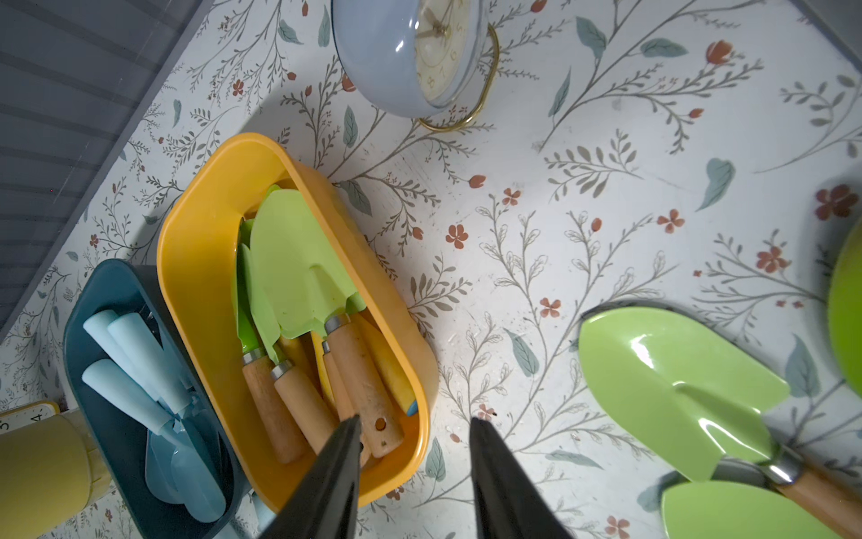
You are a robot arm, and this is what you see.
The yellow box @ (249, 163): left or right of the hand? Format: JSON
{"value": "left"}

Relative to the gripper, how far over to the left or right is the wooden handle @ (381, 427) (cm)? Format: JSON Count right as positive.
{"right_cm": -2.4}

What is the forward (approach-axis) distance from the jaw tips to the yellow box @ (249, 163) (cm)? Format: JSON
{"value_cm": 17.9}

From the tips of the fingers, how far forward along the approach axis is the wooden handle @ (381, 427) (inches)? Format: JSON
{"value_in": 2.6}

